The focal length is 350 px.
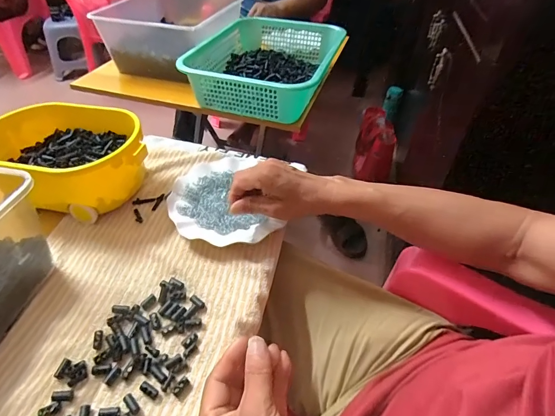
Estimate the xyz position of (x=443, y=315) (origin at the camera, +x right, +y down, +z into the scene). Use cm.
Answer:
(22.0, 14.2, 48.0)

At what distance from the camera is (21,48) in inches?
72.36

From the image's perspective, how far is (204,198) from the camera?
1.719 feet

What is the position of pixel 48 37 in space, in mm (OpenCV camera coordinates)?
(-1259, -936, 1804)

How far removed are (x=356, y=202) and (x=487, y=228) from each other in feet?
0.482

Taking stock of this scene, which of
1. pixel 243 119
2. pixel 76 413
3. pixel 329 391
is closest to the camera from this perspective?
pixel 76 413

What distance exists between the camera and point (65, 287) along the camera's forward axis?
0.423m

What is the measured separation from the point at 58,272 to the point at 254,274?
25.0 centimetres

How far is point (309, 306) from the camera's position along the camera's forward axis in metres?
0.471

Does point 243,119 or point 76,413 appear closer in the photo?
point 76,413

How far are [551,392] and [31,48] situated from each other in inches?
98.96

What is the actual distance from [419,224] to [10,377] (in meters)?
0.475

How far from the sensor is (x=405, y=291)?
476 mm

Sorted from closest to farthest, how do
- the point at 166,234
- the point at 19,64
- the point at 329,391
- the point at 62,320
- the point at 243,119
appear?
1. the point at 62,320
2. the point at 329,391
3. the point at 166,234
4. the point at 243,119
5. the point at 19,64

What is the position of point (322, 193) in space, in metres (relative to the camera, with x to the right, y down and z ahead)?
(0.054, -0.018, 0.425)

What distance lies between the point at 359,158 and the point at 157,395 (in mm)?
1130

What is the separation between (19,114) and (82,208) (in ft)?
0.660

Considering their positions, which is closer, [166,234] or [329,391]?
[329,391]

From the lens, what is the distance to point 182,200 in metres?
0.509

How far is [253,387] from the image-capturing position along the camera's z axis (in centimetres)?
28.0

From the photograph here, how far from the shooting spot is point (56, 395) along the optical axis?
0.334 meters

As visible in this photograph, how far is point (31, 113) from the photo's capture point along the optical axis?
0.530 meters

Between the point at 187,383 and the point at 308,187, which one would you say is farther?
the point at 308,187
